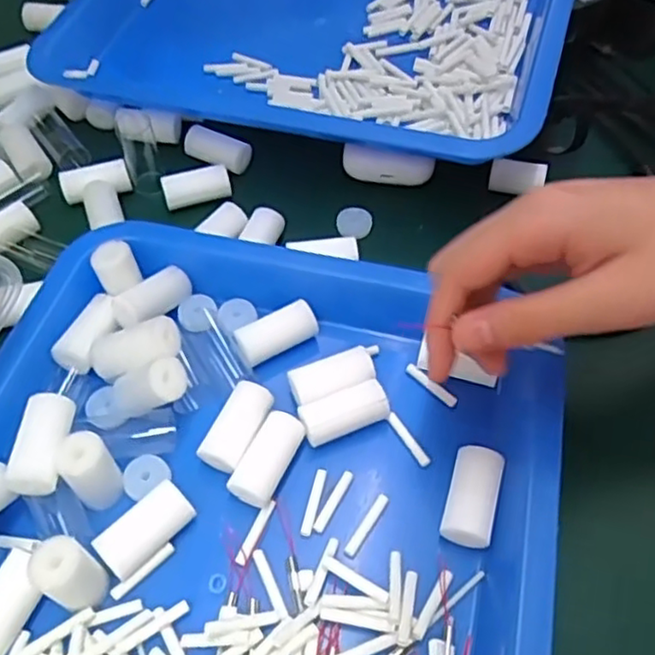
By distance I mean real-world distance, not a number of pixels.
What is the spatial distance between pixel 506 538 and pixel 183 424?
0.157 m

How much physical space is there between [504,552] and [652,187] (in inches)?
6.40

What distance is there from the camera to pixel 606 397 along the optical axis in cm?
33.5

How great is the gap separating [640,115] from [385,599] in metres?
0.352

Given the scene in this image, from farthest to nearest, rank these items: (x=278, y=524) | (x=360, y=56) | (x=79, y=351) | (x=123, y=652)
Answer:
(x=360, y=56) > (x=79, y=351) > (x=278, y=524) > (x=123, y=652)

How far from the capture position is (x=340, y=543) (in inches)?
11.40

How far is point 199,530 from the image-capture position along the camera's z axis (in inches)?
11.53

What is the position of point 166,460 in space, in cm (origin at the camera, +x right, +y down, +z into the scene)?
(-7.5, 6.2, 30.7)

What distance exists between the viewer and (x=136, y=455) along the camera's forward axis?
308 mm

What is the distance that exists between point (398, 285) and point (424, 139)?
0.086 metres

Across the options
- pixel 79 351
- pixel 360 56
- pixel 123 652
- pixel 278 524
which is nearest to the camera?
pixel 123 652

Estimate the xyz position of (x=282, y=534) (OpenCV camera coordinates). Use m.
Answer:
(-0.020, 0.091, 0.291)

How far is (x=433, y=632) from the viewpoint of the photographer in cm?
26.6

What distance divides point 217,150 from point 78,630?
0.947 feet

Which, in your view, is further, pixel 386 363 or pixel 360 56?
pixel 360 56

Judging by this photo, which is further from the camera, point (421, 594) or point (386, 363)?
point (386, 363)

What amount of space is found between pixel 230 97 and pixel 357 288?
17.6 centimetres

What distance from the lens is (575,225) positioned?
22.8 centimetres

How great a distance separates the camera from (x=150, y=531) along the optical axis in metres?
0.284

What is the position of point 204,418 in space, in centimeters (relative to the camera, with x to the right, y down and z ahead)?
(-5.9, 4.4, 31.7)

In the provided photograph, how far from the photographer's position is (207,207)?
16.16 inches

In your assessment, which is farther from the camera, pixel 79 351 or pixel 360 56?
pixel 360 56

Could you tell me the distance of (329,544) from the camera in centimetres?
28.4
